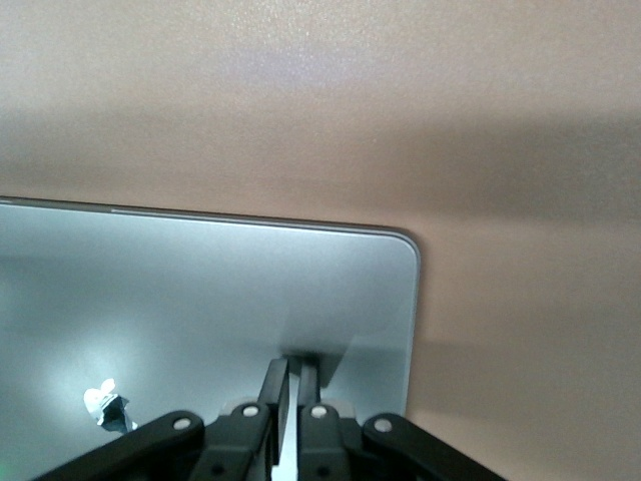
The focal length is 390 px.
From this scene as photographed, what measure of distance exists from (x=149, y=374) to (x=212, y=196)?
0.10 metres

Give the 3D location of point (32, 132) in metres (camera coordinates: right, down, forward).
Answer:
(-0.125, -0.047, 0.165)

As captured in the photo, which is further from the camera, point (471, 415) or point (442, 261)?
point (471, 415)

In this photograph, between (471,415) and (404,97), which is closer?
(404,97)

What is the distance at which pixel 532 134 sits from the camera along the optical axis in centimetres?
12.2

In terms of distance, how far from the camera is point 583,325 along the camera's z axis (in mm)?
139

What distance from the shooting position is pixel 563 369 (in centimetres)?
14.6

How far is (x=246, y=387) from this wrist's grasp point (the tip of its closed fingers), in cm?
2.7

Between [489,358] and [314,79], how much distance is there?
0.405 feet

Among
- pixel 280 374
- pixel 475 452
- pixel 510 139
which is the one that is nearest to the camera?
pixel 510 139

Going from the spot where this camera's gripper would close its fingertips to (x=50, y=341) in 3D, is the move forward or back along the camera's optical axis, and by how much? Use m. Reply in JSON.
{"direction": "forward", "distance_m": 0.035}

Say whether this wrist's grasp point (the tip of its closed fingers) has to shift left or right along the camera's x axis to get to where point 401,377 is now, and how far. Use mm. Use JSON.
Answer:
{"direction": "right", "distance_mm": 42}

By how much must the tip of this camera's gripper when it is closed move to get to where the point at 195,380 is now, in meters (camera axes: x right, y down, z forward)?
(-0.049, 0.005, 0.018)

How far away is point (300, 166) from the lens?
0.14 meters

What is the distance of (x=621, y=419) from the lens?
148 millimetres

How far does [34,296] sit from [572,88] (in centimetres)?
24.0

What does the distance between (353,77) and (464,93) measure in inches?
1.42

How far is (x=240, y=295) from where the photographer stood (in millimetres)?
158

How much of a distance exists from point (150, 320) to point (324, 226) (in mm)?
94

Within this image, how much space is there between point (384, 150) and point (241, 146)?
0.174 feet

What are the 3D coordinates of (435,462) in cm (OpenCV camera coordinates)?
(2.7, 5.4, 9.4)

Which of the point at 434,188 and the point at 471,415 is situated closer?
the point at 434,188

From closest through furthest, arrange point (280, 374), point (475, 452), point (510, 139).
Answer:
point (510, 139) < point (280, 374) < point (475, 452)

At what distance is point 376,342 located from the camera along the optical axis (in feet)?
0.50

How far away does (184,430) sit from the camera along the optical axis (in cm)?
10.6

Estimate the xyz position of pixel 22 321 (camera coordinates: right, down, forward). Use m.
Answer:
(-0.155, 0.041, 0.198)

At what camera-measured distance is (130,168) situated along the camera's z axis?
16.0cm
